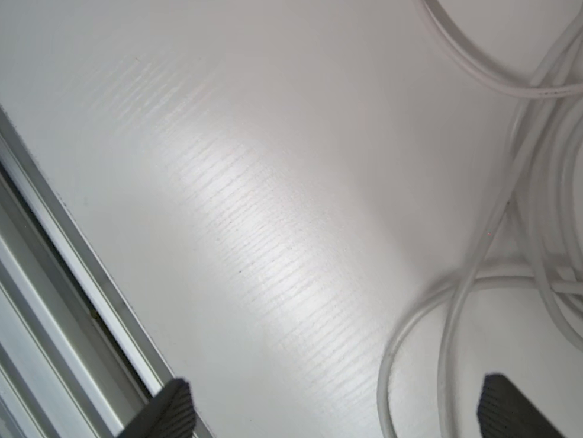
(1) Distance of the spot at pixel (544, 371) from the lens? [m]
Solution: The camera is separated from the spot at pixel (544, 371) by 0.174 meters.
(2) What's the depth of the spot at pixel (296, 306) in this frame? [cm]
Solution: The spot at pixel (296, 306) appears at a camera distance of 20.3 centimeters.
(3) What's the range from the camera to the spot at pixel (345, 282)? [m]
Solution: Along the camera's viewing axis, the spot at pixel (345, 282) is 0.195 meters out.
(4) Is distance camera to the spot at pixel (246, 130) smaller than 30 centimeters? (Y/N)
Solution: Y
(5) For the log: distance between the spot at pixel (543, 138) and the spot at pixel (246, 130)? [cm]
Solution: The actual distance between the spot at pixel (543, 138) and the spot at pixel (246, 130) is close to 13.6 centimeters.
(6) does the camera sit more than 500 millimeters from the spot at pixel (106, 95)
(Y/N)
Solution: N
